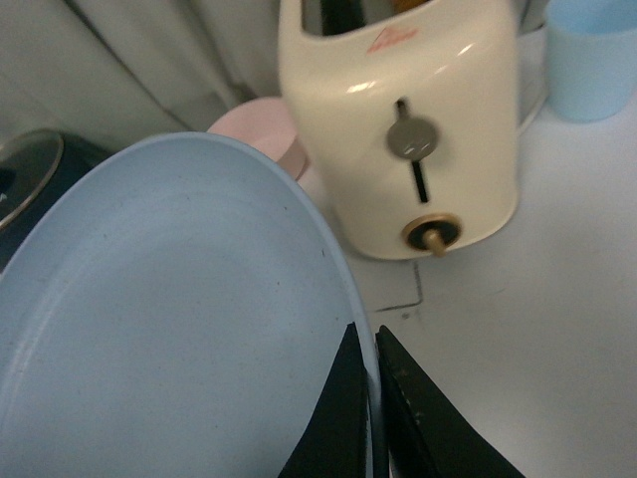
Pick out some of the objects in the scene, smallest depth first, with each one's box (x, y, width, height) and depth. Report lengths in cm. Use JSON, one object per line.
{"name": "cream toaster", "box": [279, 0, 240, 259], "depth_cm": 18.5}
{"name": "gray curtain", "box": [0, 0, 279, 149], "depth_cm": 40.1}
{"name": "dark pot with lid", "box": [0, 129, 110, 143], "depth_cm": 41.2}
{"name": "pink bowl", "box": [208, 97, 100, 82], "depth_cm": 43.1}

